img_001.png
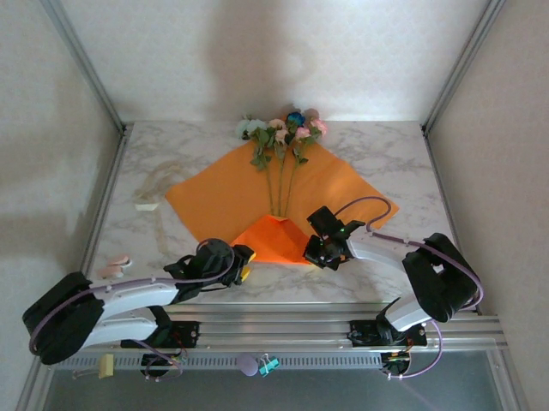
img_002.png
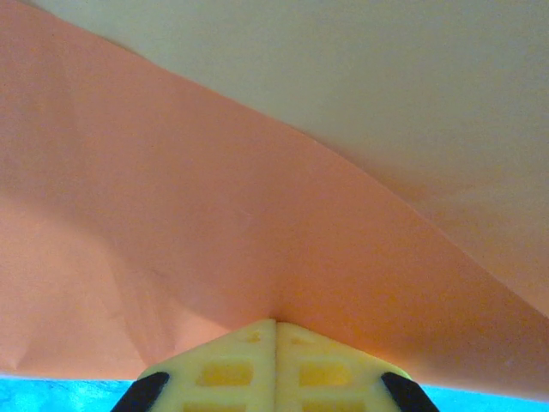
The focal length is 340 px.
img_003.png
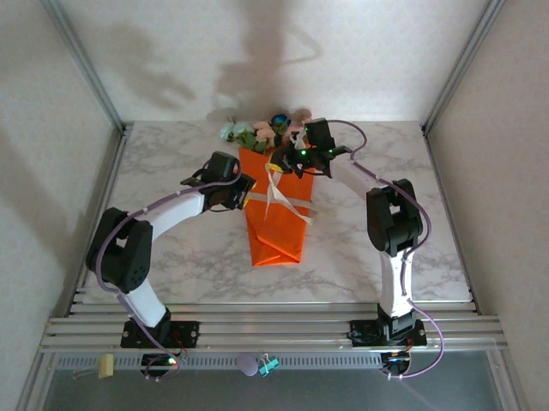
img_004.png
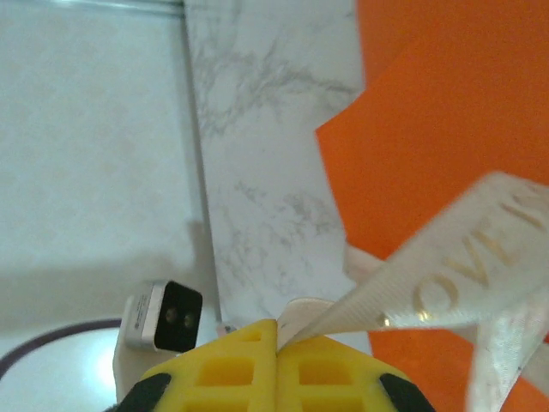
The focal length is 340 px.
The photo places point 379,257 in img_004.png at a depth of 214mm.
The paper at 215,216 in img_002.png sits 83mm from the camera.
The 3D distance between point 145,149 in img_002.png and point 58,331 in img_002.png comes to 82mm.
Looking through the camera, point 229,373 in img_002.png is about 72mm away.
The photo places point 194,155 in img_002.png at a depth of 78mm.
